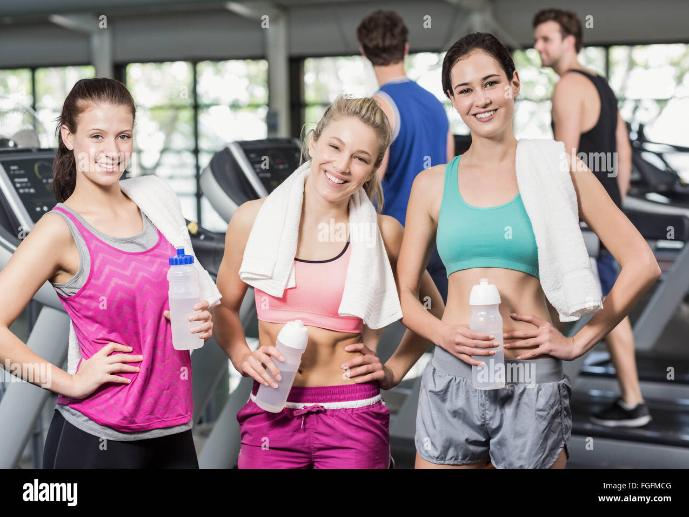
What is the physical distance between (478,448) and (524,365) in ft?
0.57

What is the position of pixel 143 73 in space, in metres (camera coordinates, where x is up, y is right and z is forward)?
(2.82, -3.07, 11.46)

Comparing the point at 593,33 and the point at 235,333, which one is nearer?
the point at 235,333

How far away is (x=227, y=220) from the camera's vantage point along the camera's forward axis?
2.33 m

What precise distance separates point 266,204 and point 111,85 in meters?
0.35

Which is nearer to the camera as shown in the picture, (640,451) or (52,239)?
(52,239)

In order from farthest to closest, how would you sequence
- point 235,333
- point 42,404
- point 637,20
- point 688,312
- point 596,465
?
point 637,20 → point 688,312 → point 596,465 → point 42,404 → point 235,333

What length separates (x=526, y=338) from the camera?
1.33 meters

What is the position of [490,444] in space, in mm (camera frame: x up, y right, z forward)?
(-335, 264, 1354)

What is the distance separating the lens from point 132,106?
4.50 feet

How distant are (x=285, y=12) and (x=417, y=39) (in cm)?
203

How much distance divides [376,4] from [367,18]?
788 cm

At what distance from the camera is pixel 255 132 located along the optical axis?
11.3 meters

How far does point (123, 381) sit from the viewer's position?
131cm

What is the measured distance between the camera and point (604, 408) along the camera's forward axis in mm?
3320

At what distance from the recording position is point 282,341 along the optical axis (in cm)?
130

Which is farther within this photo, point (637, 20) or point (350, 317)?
point (637, 20)

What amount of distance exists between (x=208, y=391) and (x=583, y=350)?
120cm

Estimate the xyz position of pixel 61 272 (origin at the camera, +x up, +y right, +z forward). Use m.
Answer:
(-0.02, -0.49, 1.31)

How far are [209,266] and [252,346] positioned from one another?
5.16 feet

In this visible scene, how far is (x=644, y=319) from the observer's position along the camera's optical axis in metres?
4.37

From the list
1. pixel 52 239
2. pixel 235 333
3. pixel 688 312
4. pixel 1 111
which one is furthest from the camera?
pixel 688 312

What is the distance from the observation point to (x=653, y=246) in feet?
14.5
